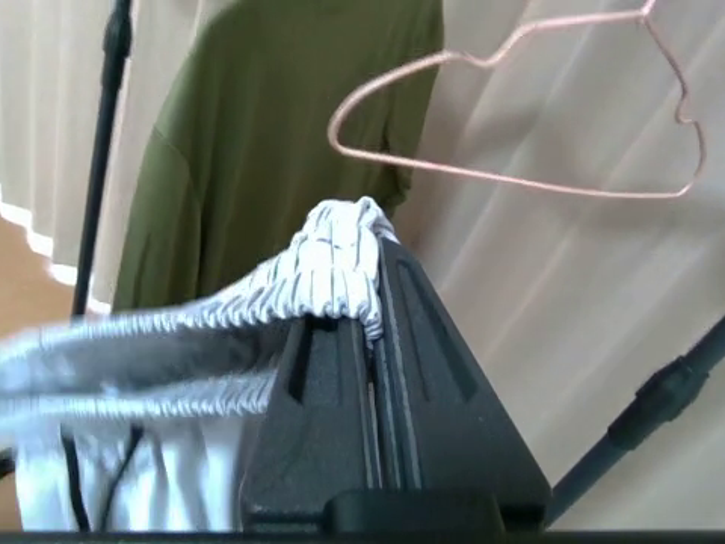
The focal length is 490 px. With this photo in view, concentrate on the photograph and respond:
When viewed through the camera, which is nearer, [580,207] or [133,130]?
[580,207]

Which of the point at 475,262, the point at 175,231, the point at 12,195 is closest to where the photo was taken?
the point at 175,231

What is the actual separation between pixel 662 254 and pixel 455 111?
28.9cm

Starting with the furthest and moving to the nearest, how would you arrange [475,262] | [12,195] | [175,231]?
1. [12,195]
2. [475,262]
3. [175,231]

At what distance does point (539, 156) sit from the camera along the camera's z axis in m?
0.587

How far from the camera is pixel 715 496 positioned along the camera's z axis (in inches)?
26.28

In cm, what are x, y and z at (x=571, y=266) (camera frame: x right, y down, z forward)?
(26.0, -0.6, 62.8)

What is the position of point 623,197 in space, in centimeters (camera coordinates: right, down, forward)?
(29.1, -8.4, 56.7)

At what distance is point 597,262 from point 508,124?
0.199 meters

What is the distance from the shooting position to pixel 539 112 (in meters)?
0.568

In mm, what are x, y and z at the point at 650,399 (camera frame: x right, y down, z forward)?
(231, 103, 408)

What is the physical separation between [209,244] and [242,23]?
0.785 feet

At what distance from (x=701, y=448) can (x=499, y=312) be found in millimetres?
299

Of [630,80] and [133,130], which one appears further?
[133,130]

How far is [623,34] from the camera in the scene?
508 mm

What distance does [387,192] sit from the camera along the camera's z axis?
66.2cm

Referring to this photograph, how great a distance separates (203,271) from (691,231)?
547 mm

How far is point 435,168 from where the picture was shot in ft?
2.035

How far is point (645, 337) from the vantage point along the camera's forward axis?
624mm

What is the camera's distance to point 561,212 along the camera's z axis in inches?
23.84

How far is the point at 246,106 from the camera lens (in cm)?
46.9

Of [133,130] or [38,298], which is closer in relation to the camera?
[133,130]

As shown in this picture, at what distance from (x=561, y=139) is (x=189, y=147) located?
408mm
